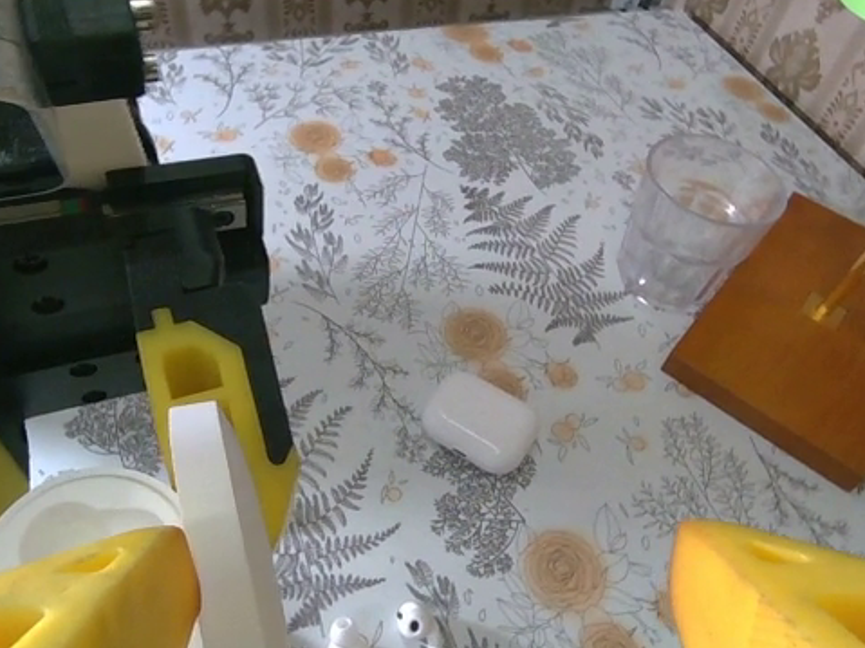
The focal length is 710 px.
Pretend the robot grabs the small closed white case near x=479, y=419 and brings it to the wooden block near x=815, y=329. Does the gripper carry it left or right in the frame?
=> Right
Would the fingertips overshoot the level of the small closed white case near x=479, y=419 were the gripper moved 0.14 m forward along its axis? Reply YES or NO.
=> NO
